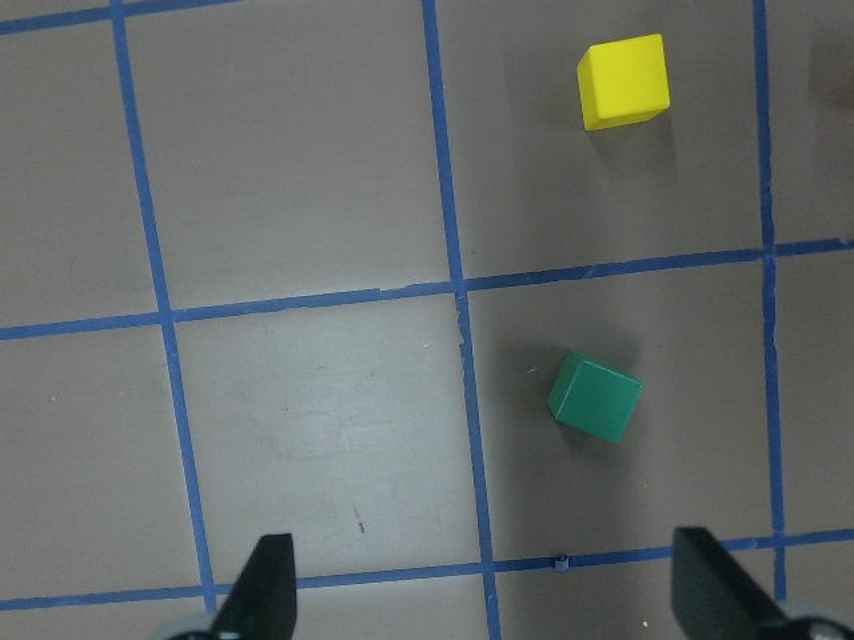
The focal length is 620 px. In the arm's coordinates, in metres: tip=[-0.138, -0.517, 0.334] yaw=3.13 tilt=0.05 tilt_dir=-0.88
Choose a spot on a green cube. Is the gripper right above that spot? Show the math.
Green cube: pixel (594, 396)
Spot straight below the gripper: (462, 360)
Error right in the image ≈ 0.094 m
Error up in the image ≈ -0.021 m
Image right, in the arm's axes = (cos(yaw), sin(yaw)) = (cos(3.13), sin(3.13)) = (-1.000, 0.012)
Image up, in the arm's axes = (-sin(yaw), cos(yaw)) = (-0.012, -1.000)
Move = error right · image right + error up · image up = 0.094 · (-1.000, 0.012) + (-0.021) · (-0.012, -1.000) = (-0.094, 0.022) m
Goal = tip + move = (-0.138, -0.517) + (-0.094, 0.022) = (-0.232, -0.495) m
Length of the move = √((-0.094)² + 0.022²) = 0.097 m
Lined up (within 0.02 m)? 0.097 ≥ 0.02, so no
